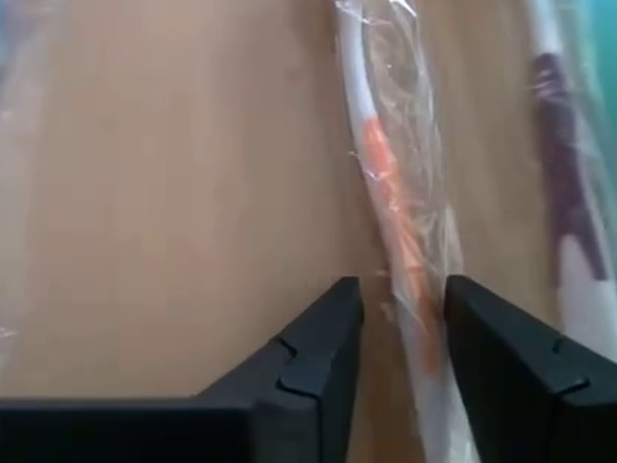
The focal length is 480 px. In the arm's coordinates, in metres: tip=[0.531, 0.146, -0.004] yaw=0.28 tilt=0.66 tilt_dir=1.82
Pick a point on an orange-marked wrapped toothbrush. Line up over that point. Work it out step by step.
Orange-marked wrapped toothbrush: pixel (391, 168)
Where the gripper would land: (410, 290)
Error right in the picture ≈ -0.005 m
Error up in the picture ≈ 0.022 m
Picture right, in the arm's axes = (cos(yaw), sin(yaw)) = (cos(0.28), sin(0.28)) = (0.961, 0.276)
Picture up, in the arm's axes = (-sin(yaw), cos(yaw)) = (-0.276, 0.961)
Move = error right × picture right + error up × picture up = -0.005 × (0.961, 0.276) + 0.022 × (-0.276, 0.961) = (-0.011, 0.020) m
Target = tip + move = (0.531, 0.146) + (-0.011, 0.020) = (0.520, 0.166) m
Distance to move = √((-0.011)² + 0.020²) = 0.023 m
Lined up to begin with (within 0.02 m)? 0.023 ≥ 0.02, so no
